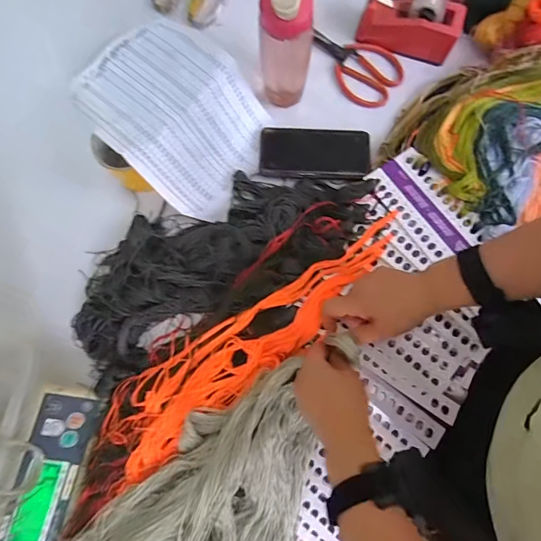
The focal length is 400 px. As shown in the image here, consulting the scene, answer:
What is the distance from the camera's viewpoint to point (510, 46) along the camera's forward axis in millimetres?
604

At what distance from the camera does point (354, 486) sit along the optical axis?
37.7 centimetres

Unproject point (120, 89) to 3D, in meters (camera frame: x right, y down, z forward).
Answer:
(-0.207, -0.251, 0.564)

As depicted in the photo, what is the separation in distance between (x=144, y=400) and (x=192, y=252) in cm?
20.0

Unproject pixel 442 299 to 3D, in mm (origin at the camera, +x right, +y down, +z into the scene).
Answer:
(183, 31, 423)

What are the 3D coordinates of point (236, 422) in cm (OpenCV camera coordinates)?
(-3.9, 18.1, 49.3)

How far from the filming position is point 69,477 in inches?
20.50

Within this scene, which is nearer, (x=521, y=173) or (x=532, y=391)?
(x=532, y=391)

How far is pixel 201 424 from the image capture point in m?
0.511

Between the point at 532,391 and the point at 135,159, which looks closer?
the point at 532,391

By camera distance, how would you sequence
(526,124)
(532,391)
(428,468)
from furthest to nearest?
(526,124)
(428,468)
(532,391)

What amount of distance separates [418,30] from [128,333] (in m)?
0.619

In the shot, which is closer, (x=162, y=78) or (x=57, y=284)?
(x=162, y=78)

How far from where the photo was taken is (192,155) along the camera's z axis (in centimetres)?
58.0

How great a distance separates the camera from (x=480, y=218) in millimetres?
517

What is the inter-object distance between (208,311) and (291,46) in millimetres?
366

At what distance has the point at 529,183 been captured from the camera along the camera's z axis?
1.739ft

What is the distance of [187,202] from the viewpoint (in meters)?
0.586

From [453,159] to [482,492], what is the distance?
0.413m

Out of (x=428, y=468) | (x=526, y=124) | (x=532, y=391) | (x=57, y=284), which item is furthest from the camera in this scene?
(x=57, y=284)

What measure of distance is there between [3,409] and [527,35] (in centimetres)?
87.5

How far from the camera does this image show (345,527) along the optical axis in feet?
1.157

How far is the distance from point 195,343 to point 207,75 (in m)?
0.370
